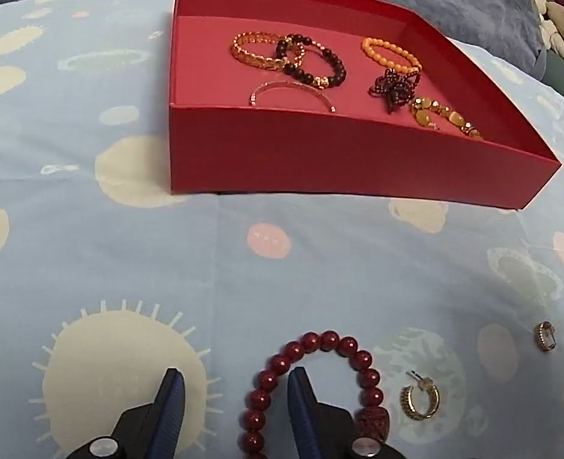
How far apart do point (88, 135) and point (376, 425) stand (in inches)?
7.82

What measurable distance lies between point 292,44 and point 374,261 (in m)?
0.21

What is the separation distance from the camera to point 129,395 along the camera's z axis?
10.9cm

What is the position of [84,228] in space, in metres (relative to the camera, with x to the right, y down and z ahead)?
(-0.086, -0.003, 0.145)

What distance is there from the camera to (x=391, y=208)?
0.19m

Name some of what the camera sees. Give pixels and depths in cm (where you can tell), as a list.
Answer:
- red tray [355,168]: 17.3 cm
- small ring [546,337]
- dark red bead bracelet [265,402]
- gold hoop earring [418,402]

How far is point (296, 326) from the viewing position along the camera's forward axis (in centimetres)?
14.0

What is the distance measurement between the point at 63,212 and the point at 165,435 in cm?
11.4

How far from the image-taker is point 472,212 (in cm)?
21.2

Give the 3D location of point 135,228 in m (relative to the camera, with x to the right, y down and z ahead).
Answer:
(-0.063, -0.002, 0.151)

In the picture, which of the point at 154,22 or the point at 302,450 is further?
the point at 154,22

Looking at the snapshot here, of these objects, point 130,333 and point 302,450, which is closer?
point 302,450

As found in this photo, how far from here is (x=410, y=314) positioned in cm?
15.7

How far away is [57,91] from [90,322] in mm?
173

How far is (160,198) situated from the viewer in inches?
6.45

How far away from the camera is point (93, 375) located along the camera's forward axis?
11.0cm

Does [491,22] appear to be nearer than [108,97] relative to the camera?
No

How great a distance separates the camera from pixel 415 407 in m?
0.13
